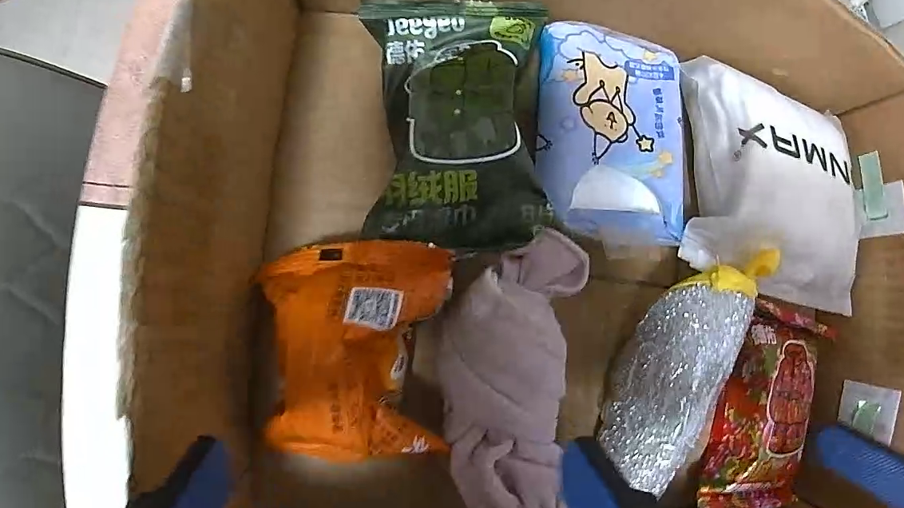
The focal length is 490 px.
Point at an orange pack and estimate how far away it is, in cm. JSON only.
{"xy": [341, 355], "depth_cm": 15.4}
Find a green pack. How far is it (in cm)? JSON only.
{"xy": [453, 123], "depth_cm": 16.4}
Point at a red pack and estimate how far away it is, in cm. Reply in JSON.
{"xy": [765, 411], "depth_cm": 17.7}
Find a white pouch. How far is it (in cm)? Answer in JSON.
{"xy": [780, 171], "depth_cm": 15.9}
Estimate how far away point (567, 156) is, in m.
0.183
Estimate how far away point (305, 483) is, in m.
0.210
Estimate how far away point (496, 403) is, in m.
0.172
